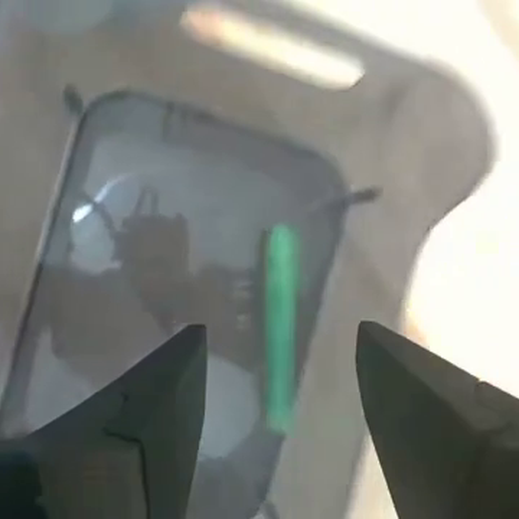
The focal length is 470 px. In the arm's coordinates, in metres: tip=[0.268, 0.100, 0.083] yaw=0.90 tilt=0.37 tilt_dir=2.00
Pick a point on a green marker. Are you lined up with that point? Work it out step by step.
Green marker: at (281, 325)
Where the gripper would land: (227, 297)
Gap right in the image ≈ 0.024 m
Gap up in the image ≈ -0.013 m
Image right, in the arm's axes = (cos(yaw), sin(yaw)) = (cos(0.90), sin(0.90)) = (0.622, 0.783)
Image up, in the arm's axes = (-sin(yaw), cos(yaw)) = (-0.783, 0.622)
Move = gap right × image right + gap up × image up = 0.024 × (0.622, 0.783) + (-0.013) × (-0.783, 0.622) = (0.025, 0.011) m
Target = tip + move = (0.268, 0.100) + (0.025, 0.011) = (0.293, 0.111) m
Distance to move = √(0.025² + 0.011²) = 0.027 m
Lined up (within 0.02 m)? 0.027 ≥ 0.02, so no
